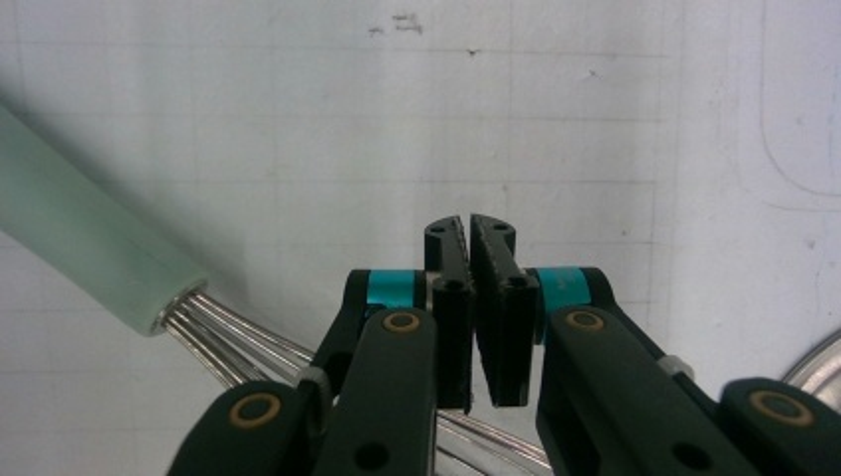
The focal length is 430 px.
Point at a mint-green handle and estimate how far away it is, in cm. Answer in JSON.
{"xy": [66, 221], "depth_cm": 11.9}
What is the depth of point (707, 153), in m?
0.132
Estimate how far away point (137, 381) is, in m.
0.130
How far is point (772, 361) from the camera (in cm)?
14.0
